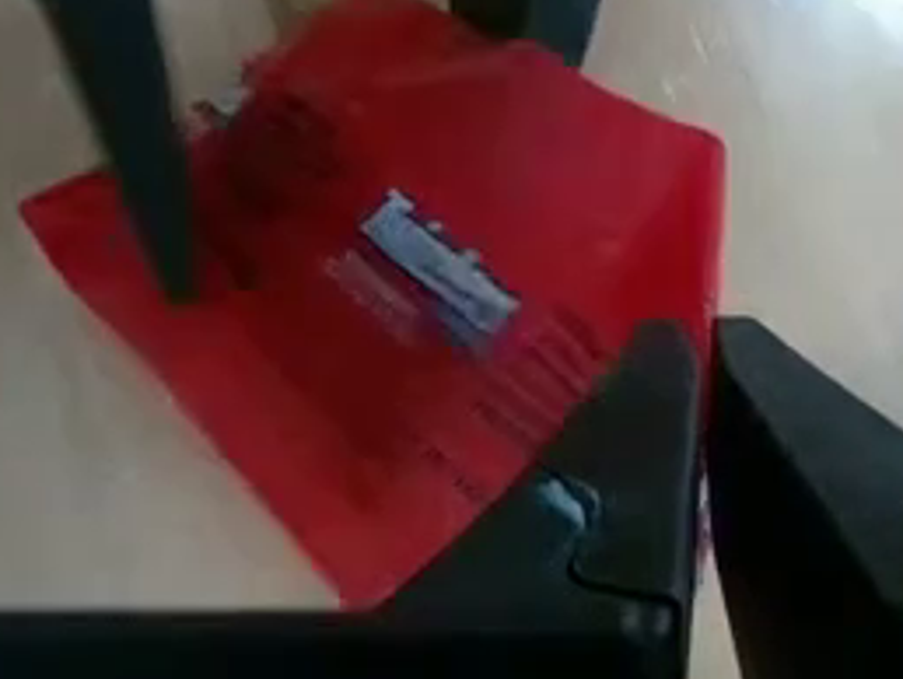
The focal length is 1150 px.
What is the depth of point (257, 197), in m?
0.147
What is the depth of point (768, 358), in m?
0.094
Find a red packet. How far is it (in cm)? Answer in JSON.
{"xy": [453, 211], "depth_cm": 13.7}
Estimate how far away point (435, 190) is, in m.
0.139
